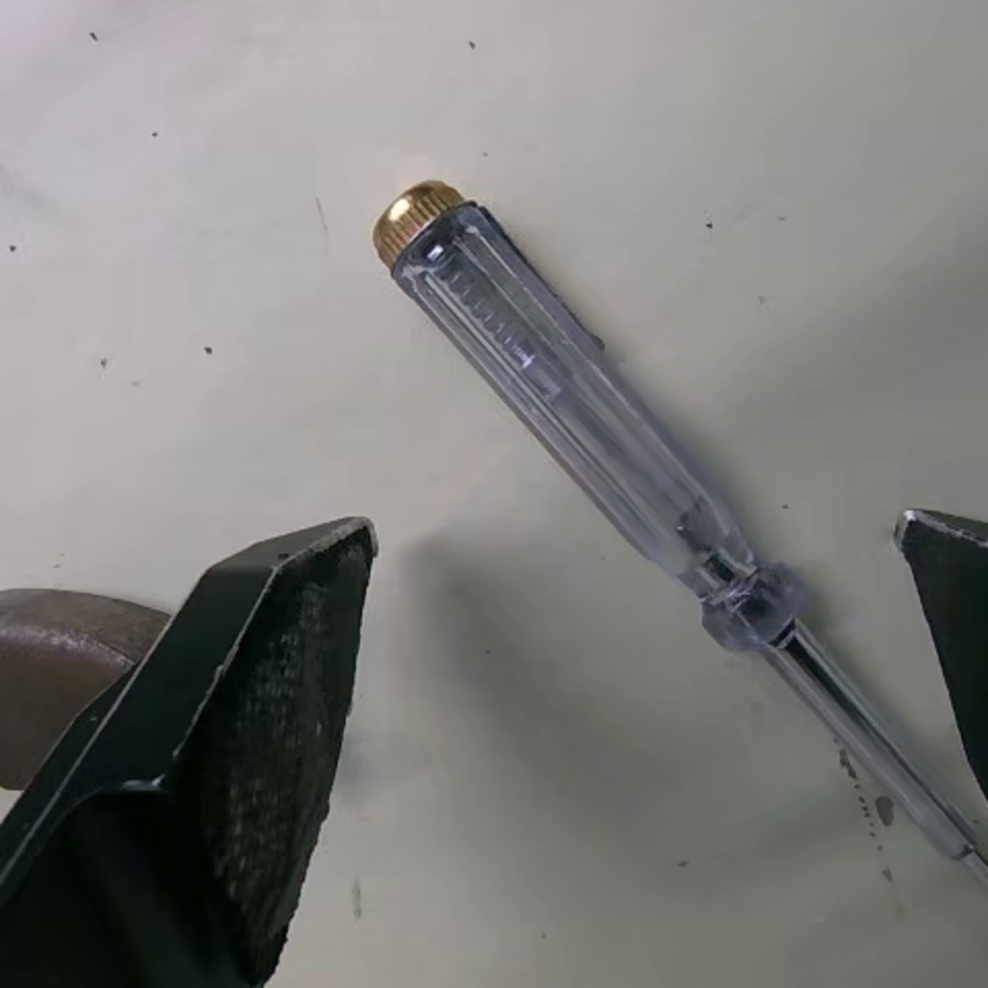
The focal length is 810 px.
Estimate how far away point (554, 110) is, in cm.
10.3
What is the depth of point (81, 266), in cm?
11.5
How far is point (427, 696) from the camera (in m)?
0.114
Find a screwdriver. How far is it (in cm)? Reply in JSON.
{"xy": [447, 252], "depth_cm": 10.3}
